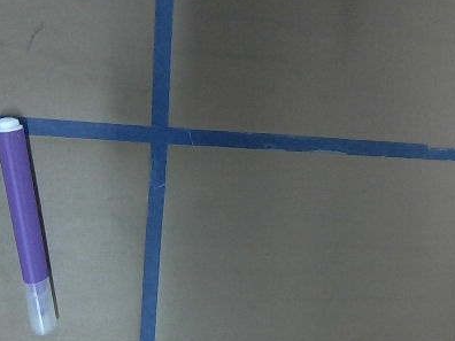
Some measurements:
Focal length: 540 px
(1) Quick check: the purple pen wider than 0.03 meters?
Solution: No.
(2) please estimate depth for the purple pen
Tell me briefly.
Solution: The camera sees the purple pen at a depth of 0.300 meters.
